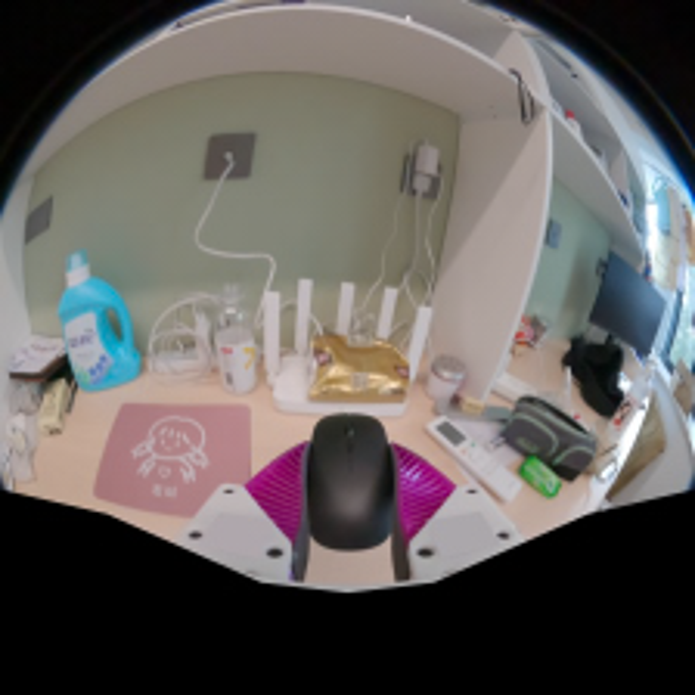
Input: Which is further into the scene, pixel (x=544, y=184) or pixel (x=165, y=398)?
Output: Pixel (x=165, y=398).
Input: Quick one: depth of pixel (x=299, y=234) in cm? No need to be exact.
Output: 47 centimetres.
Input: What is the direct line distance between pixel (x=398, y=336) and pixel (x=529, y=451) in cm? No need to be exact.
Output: 40 centimetres.
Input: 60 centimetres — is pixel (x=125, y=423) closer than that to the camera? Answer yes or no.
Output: Yes.
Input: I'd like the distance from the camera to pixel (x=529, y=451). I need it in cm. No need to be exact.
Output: 36 centimetres.
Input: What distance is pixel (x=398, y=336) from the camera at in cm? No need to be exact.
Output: 65 centimetres.
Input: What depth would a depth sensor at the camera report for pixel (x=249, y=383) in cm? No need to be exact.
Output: 44 centimetres.
